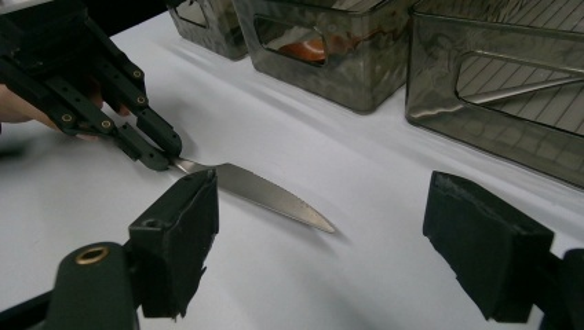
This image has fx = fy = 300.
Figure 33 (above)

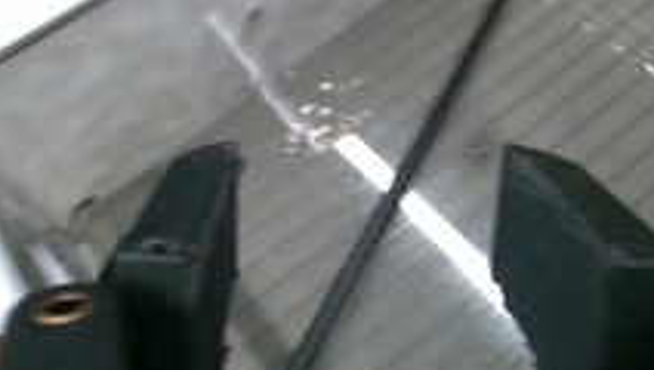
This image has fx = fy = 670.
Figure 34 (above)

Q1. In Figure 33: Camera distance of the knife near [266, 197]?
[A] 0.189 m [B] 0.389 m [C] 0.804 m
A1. A

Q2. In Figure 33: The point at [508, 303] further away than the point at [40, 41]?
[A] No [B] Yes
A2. A

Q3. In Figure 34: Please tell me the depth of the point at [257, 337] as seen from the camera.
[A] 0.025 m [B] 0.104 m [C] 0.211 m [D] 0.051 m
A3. C

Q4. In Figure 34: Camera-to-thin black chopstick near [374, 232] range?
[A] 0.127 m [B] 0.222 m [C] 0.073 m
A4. B

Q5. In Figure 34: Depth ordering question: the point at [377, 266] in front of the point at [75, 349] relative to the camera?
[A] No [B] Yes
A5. A

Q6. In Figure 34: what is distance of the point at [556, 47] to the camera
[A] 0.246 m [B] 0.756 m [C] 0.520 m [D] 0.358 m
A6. A

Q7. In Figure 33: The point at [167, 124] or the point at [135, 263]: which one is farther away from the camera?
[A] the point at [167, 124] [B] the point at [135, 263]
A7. A

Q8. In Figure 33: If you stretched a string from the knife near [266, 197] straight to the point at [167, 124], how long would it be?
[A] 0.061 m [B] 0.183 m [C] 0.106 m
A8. C

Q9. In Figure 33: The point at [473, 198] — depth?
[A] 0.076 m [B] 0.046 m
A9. A

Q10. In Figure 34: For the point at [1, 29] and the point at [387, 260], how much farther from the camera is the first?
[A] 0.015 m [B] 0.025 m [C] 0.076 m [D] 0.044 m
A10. C

